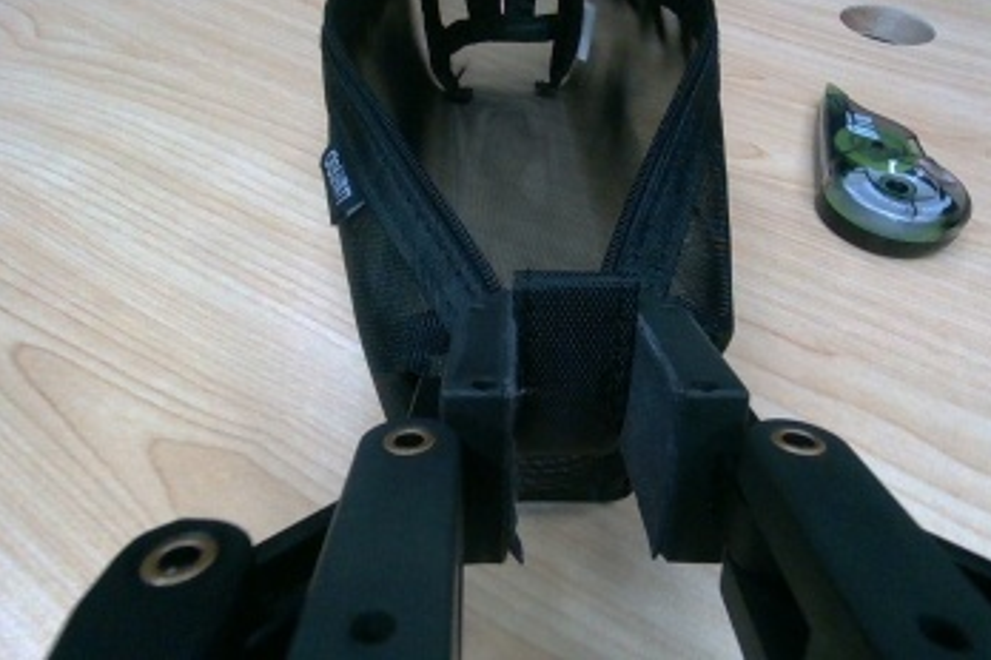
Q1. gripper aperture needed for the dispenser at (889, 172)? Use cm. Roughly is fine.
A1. Best guess: 6 cm.

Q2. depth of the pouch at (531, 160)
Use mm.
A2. It's 240 mm away.

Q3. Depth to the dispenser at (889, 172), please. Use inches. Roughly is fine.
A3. Estimated at 9 in.

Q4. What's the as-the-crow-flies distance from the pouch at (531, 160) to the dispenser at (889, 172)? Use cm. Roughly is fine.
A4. Straight line: 13 cm.

